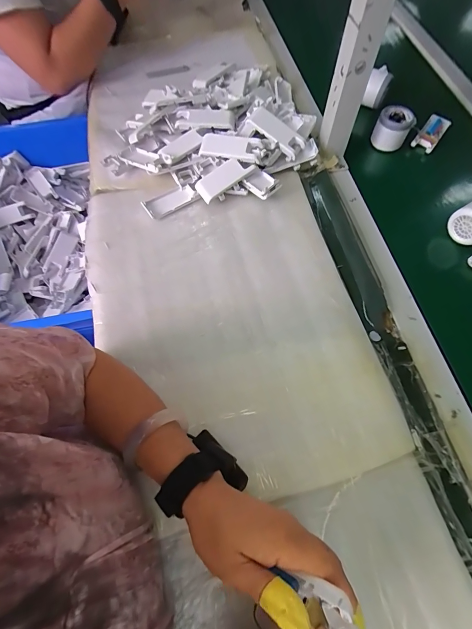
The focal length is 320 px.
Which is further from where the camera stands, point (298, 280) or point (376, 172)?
point (376, 172)

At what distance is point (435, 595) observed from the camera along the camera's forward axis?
306 millimetres

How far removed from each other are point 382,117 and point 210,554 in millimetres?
693

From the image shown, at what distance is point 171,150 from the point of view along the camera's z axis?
1.768 ft

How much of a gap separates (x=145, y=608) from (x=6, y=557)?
0.451ft

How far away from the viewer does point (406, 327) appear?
0.443 meters

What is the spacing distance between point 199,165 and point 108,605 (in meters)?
0.555

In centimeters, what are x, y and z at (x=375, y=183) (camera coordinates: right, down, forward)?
(27.5, -25.7, 64.4)

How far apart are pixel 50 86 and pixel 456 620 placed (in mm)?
1023

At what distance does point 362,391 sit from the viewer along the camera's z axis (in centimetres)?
38.8

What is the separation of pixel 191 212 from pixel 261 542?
452mm

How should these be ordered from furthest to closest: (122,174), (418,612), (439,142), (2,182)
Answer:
1. (2,182)
2. (439,142)
3. (122,174)
4. (418,612)

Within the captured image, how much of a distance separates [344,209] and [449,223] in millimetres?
160

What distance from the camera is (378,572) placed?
0.315 m

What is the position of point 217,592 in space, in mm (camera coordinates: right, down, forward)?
(-18, 273, 304)

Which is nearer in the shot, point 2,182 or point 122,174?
point 122,174

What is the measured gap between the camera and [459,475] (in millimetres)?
357

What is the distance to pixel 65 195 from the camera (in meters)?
0.778

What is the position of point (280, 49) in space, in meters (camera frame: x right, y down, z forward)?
(0.119, -0.704, 0.880)

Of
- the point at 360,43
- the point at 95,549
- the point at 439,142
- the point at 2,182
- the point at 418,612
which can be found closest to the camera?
the point at 95,549

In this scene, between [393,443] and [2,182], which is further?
[2,182]

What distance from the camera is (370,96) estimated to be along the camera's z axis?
2.090ft

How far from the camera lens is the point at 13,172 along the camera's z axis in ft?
2.397
